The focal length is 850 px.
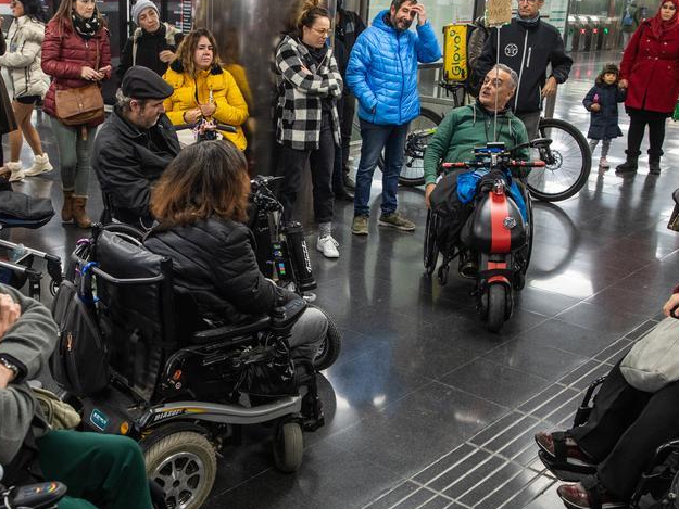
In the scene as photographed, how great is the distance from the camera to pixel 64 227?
21.1 feet

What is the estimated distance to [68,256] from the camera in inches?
226

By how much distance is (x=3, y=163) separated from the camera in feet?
22.5

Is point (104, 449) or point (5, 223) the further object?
point (5, 223)

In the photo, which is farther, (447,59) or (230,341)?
(447,59)

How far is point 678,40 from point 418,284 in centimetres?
469

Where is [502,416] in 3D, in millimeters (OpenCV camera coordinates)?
(744, 748, 4005)

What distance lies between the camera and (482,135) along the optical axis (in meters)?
5.38

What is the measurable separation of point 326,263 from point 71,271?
7.48 ft

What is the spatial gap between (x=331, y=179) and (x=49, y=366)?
4.10 metres

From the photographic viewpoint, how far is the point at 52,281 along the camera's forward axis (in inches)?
136

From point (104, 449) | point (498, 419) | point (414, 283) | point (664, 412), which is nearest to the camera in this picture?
point (104, 449)

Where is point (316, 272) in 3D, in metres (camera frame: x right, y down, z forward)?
(-0.16, 0.13, 5.75)

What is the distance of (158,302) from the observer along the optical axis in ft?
9.18

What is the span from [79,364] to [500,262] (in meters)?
2.86

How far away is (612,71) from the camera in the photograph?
919cm

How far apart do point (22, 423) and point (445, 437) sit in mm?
2235

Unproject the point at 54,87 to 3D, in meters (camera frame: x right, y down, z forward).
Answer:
(-2.18, -1.28, 6.39)

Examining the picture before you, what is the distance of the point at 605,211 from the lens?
7.86 meters

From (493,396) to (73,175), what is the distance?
12.7 feet

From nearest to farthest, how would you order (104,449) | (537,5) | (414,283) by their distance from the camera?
(104,449) < (414,283) < (537,5)

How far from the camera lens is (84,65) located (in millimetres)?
6391

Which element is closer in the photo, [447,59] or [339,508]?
[339,508]
